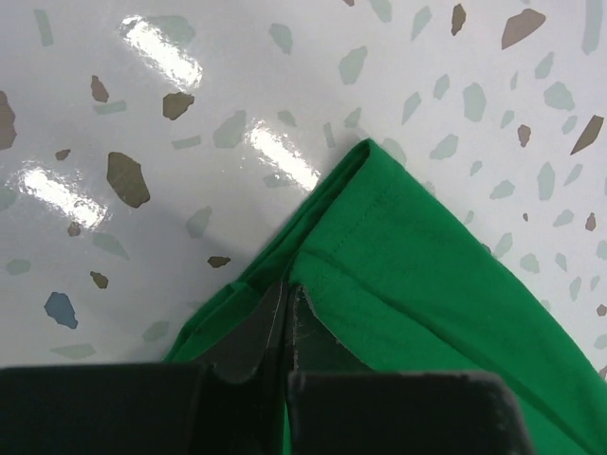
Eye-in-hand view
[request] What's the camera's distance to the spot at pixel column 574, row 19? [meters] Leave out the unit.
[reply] 0.180
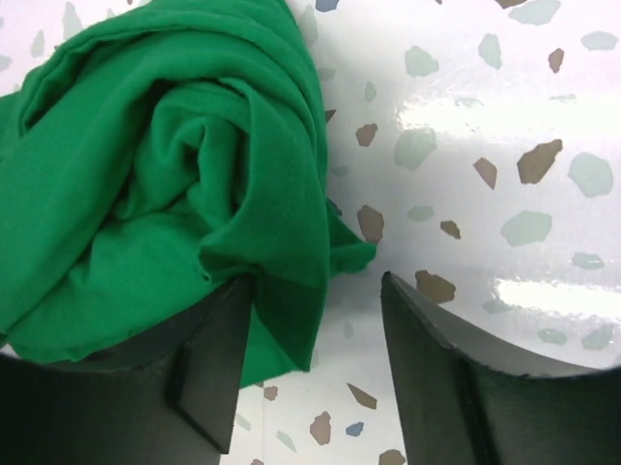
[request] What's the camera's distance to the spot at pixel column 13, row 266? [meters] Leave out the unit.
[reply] 0.180
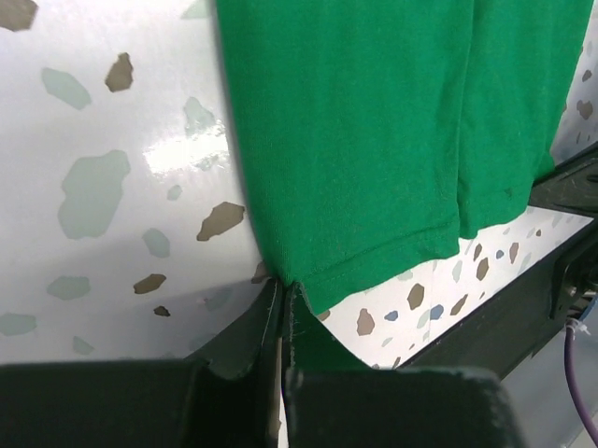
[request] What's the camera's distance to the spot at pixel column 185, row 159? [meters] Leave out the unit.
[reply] 0.113
